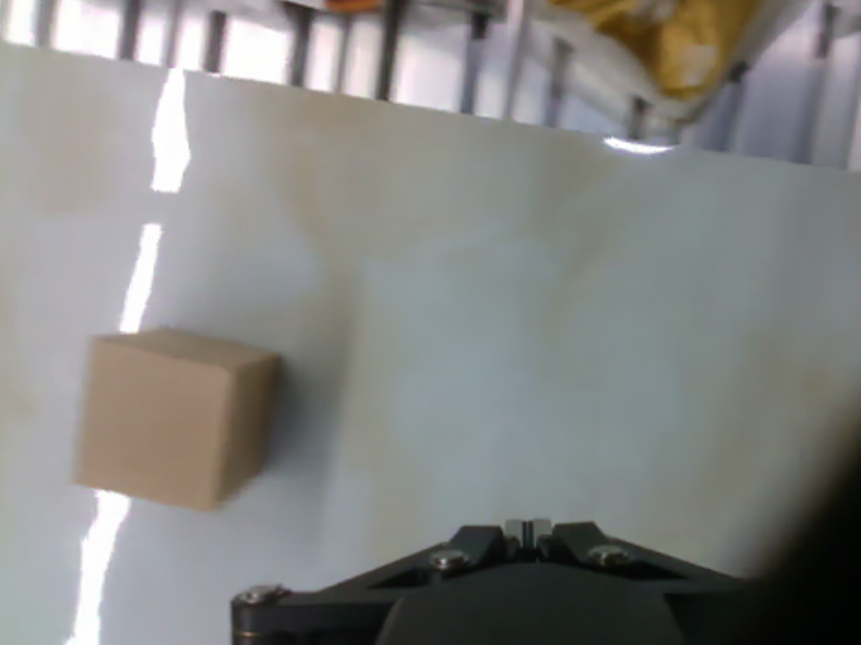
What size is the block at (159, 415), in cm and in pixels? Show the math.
Actual span ≈ 7.5 cm
Edge pixels: (86, 405), (269, 431)
Span in pixels = √((269 - 86)² + (431 - 405)²) = 185 px
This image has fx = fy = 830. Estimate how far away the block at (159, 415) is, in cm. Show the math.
Depth = focal length × actual span / span in pixels = 830 × 7.5 / 185 = 33.6 cm
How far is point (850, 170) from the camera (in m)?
0.391
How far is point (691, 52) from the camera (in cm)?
36.1
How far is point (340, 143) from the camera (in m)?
0.391
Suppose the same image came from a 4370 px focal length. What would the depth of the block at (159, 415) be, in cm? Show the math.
Depth = focal length × actual span / span in pixels = 4370 × 7.5 / 185 = 177.2 cm
